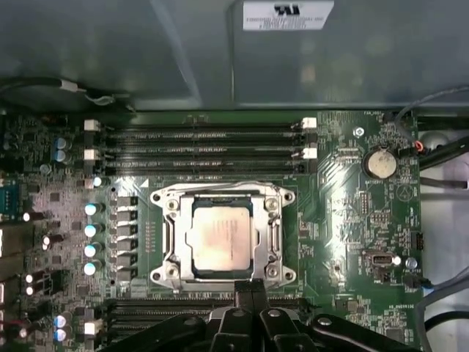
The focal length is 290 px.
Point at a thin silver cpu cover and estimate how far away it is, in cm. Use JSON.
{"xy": [272, 231], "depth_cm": 20.1}
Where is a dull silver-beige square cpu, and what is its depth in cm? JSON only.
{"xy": [220, 237], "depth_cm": 19.9}
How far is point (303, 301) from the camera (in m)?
0.202
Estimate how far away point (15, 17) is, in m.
0.107
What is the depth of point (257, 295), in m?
0.138
